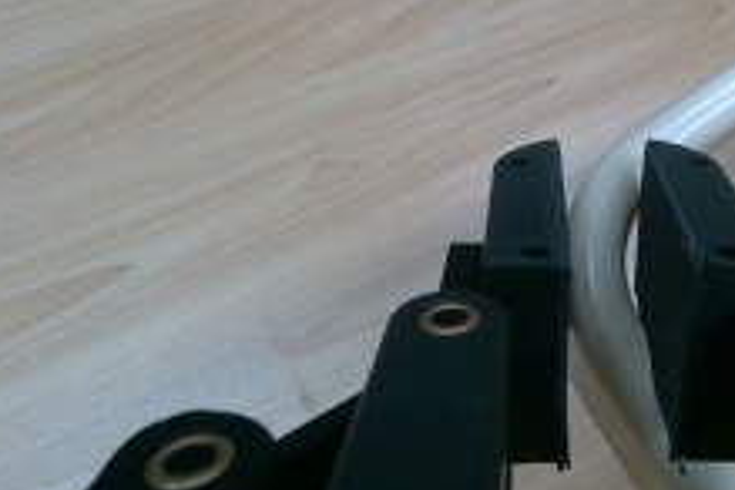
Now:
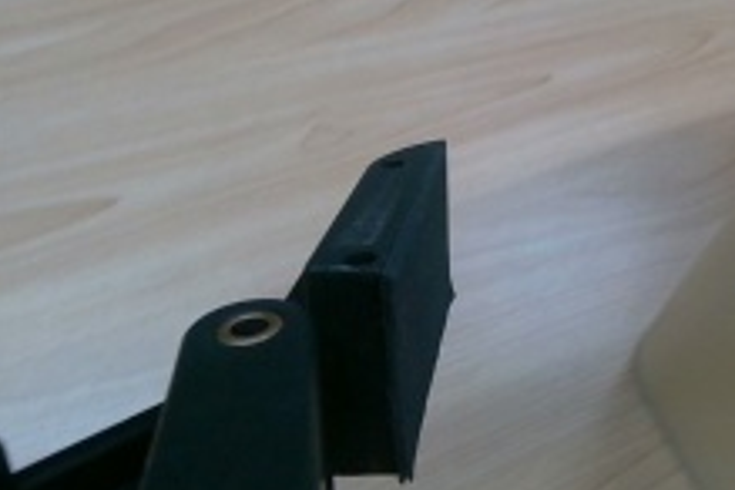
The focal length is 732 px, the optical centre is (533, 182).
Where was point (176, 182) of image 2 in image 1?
[186, 240]
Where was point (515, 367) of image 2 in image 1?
hidden
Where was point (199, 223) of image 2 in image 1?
[213, 279]
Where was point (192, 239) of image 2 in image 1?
[208, 297]
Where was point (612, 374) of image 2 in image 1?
hidden
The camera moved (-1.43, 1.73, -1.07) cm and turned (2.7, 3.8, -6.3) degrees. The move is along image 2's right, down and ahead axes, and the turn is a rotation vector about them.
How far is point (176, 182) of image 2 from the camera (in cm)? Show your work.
In image 1: (186, 240)
Lens distortion: small
With the camera's turn undone = (186, 240) rotated by (-2.7, -3.8, 6.3) degrees = (117, 235)
Parallax in x = 117 - 176 = -59 px
Pixels from centre = 117 - 533 = -416 px
Depth = (focal length * move right - pixels from centre * move ahead) / parallax = (732 * (-1.43) - (-416) * (-1.07)) / (-59) = (-1046.76 - 445.12) / (-59) = -1491.88 / (-59) = 25.3 cm
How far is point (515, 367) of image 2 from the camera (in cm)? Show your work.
In image 1: hidden, so can't triangulate
Depth: about 24.2 cm
